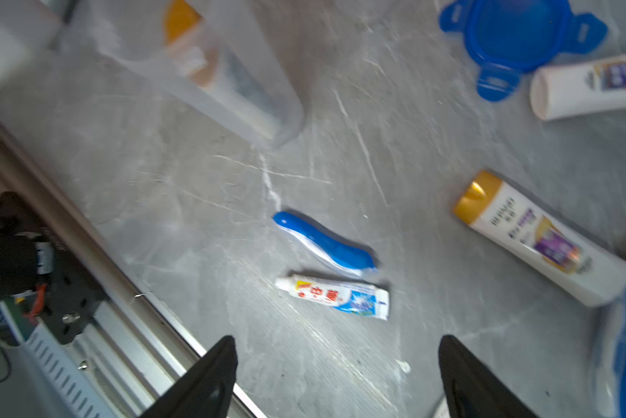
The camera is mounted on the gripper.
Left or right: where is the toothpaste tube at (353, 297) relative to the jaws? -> right
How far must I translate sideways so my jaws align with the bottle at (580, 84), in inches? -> right 7.3 in
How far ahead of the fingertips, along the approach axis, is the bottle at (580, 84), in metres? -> 0.144 m
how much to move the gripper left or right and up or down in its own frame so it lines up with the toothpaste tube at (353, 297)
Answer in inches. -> right 0.5 in / down 2.9 in
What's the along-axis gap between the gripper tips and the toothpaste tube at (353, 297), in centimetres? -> 10.0 cm
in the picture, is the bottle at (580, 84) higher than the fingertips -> yes
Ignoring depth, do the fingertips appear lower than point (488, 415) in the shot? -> no
